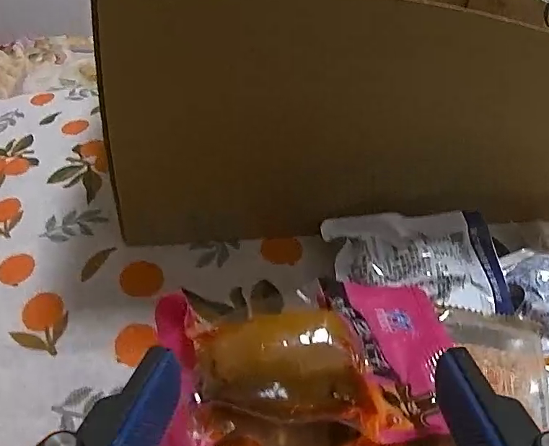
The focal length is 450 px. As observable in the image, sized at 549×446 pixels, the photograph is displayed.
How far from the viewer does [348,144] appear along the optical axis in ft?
0.602

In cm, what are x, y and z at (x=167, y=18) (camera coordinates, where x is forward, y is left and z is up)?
(13.4, 3.7, 6.8)

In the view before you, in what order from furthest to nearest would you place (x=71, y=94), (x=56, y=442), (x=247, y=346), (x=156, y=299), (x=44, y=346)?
(x=71, y=94) > (x=156, y=299) > (x=44, y=346) > (x=247, y=346) > (x=56, y=442)

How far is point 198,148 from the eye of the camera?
6.82 inches

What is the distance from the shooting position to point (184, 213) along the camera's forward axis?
0.196 meters

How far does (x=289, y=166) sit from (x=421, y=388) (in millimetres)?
104

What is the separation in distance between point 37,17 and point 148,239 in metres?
1.989

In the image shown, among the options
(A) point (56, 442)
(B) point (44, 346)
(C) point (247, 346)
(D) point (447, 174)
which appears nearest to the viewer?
(A) point (56, 442)

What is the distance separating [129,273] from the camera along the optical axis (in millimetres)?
192

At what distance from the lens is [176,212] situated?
0.195m

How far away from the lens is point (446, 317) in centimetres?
16.3

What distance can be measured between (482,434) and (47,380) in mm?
150

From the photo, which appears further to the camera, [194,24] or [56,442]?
[194,24]

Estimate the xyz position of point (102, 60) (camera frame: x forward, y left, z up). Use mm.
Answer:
(141, 61, 57)

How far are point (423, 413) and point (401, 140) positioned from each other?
4.49 inches

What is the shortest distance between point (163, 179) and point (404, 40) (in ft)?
0.364

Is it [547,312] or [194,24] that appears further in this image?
[547,312]

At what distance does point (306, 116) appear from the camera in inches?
6.73

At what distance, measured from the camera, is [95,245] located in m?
0.203

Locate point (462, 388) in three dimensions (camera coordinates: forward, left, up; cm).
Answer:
(8.9, -4.2, -3.7)

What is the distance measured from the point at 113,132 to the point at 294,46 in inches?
2.96

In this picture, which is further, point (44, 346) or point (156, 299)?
point (156, 299)

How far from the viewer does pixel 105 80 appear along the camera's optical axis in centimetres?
14.6
